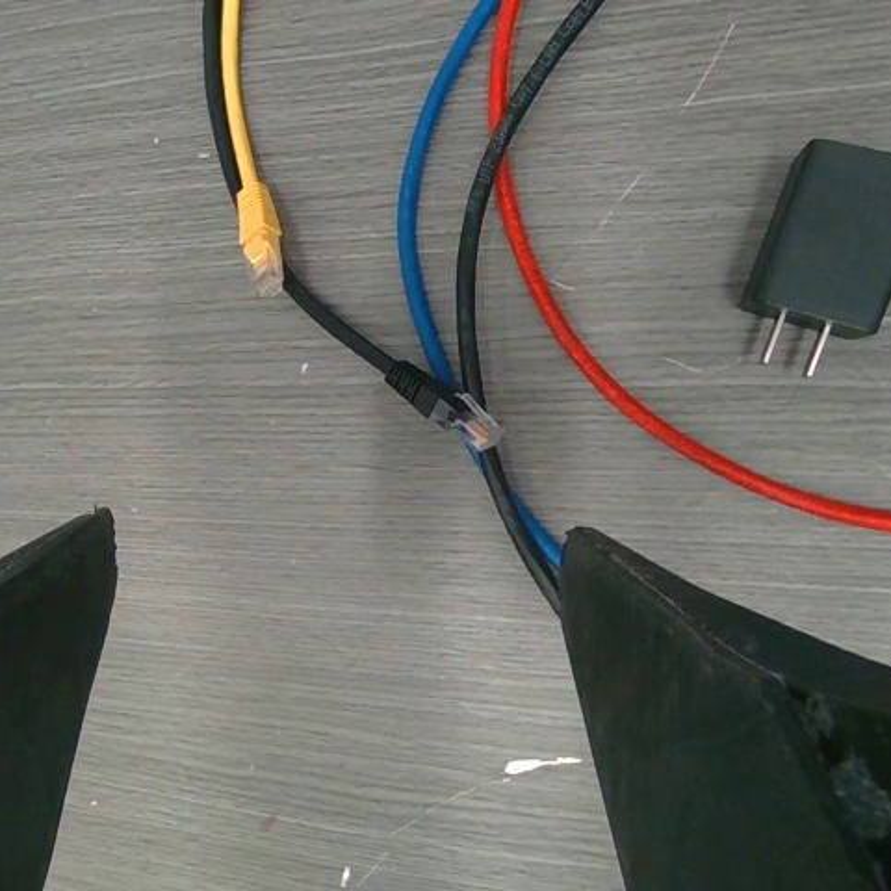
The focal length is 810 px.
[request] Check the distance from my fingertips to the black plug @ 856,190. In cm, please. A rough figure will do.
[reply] 19cm.
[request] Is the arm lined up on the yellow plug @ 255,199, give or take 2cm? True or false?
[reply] False.
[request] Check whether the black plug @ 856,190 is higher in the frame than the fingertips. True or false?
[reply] True.
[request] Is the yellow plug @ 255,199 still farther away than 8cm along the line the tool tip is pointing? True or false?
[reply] True.
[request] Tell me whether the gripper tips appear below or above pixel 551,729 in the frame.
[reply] Above.
